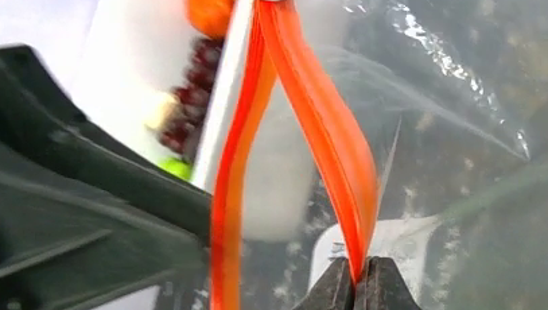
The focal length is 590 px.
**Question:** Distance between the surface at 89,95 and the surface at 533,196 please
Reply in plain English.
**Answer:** My estimate is 53.5 centimetres.

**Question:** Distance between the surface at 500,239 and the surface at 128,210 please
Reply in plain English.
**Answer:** My estimate is 30.3 centimetres.

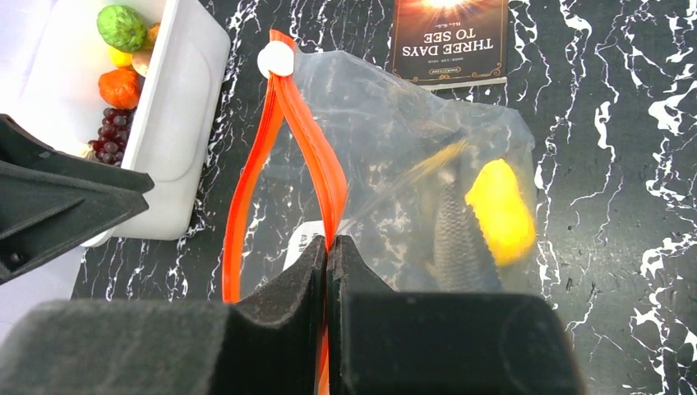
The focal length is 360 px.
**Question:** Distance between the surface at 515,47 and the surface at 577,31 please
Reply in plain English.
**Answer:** My estimate is 6.5 centimetres.

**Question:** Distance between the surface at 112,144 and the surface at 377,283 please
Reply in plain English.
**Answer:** My estimate is 70.1 centimetres.

